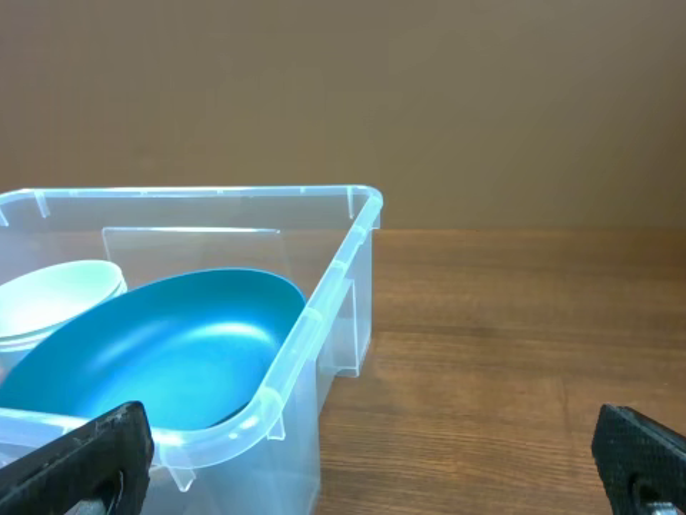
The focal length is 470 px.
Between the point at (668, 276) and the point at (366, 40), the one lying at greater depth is the point at (366, 40).
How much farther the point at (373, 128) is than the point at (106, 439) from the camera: 50.0 cm.
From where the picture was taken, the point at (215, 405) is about 34.1 cm away.
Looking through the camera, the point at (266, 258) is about 43.6 cm away.
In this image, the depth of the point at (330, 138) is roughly 60.1 cm.
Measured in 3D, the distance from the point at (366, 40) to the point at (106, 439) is 53.8 cm.
